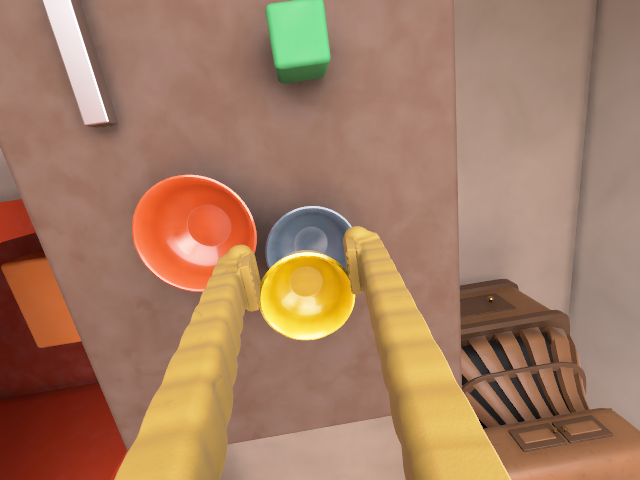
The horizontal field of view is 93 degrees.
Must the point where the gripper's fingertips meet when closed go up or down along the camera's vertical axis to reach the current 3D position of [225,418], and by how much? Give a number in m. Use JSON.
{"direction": "down", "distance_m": 0.046}

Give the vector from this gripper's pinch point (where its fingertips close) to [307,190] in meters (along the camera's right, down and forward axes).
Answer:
(0.000, -0.075, 0.117)

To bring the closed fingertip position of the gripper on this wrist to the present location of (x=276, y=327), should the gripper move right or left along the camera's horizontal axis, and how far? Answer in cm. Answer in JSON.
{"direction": "left", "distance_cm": 2.1}

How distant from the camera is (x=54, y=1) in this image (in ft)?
0.892

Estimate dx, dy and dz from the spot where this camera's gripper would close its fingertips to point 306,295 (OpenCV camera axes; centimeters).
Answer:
(0.2, 3.2, 3.8)

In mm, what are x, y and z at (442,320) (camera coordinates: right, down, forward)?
(166, 109, 408)

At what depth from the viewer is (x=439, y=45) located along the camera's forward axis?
319 millimetres

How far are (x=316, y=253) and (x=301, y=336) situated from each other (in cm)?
7.2

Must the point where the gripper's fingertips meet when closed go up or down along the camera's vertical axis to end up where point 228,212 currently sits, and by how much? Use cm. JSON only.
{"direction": "up", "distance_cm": 4.9}

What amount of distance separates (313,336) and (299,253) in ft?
0.237

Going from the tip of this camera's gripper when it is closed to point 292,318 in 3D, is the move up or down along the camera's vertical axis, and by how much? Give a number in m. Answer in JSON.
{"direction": "down", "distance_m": 0.050}

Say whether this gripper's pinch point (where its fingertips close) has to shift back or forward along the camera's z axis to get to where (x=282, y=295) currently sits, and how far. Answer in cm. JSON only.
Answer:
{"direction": "forward", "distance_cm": 3.1}

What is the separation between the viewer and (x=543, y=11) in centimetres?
103.7

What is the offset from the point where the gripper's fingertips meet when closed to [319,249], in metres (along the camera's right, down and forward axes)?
(0.014, -0.006, 0.130)

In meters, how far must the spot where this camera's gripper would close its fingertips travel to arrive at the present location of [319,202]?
0.137

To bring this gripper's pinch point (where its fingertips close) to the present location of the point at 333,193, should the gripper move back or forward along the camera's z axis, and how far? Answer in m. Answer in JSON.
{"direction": "forward", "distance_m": 0.120}

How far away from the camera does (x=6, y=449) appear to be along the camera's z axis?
730 millimetres

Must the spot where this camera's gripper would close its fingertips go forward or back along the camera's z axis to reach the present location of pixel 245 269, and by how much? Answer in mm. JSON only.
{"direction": "back", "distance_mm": 39}

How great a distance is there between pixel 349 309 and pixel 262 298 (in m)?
0.069

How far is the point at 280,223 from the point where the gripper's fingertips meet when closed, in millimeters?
91
